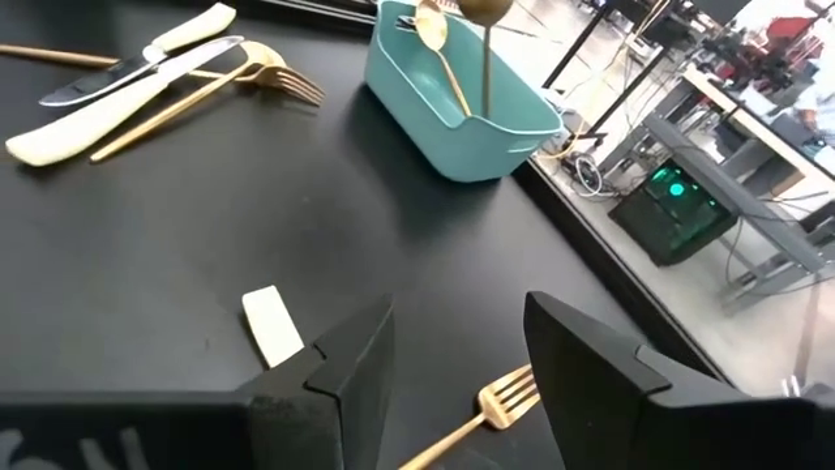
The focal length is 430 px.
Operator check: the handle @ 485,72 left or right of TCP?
right

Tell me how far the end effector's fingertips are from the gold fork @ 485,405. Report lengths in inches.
7 in

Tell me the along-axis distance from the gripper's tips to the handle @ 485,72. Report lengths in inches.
15 in

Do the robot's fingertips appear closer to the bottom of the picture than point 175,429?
no

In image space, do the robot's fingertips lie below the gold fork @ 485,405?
no

